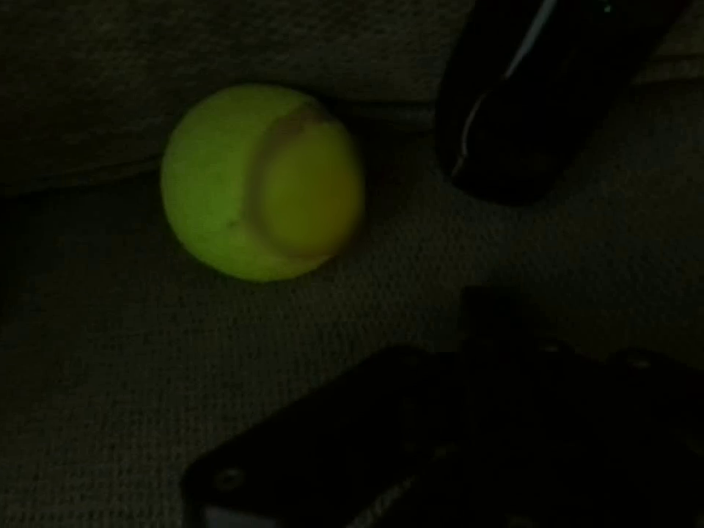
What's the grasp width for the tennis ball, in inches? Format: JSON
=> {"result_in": 2.3}
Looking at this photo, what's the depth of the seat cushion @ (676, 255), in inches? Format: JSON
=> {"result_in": 5.9}
